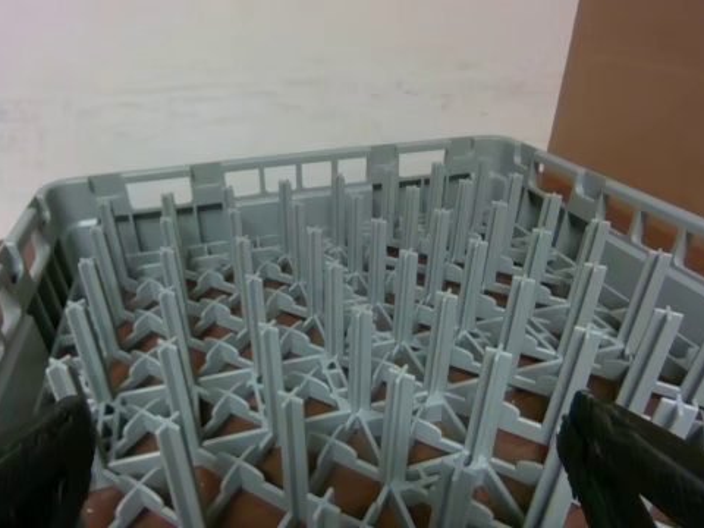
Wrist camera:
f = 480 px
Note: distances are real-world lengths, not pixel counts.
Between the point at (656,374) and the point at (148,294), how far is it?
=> 15 inches.
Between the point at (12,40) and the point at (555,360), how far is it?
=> 23 inches.
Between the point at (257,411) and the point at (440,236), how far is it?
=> 8 inches.
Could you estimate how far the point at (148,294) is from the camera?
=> 16 inches.
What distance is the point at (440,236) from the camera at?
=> 16 inches.
